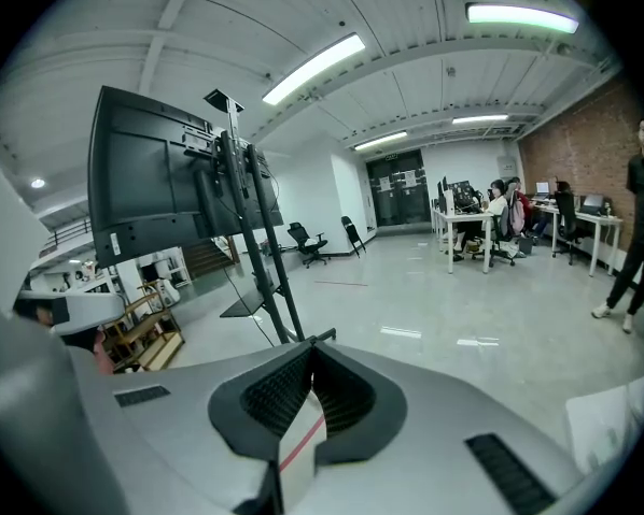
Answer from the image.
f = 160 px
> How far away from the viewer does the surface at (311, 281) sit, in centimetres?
The surface at (311, 281) sits 267.5 cm from the camera.
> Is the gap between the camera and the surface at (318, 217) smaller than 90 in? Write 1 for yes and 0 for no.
0
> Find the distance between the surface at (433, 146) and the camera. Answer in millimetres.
The depth of the surface at (433, 146) is 3876 mm.
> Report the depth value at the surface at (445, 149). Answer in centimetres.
Along the camera's viewing axis, the surface at (445, 149) is 371.9 cm out.
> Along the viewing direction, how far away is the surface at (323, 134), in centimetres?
The camera sees the surface at (323, 134) at a depth of 314.0 cm.
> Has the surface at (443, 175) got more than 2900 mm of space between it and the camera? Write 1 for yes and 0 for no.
1
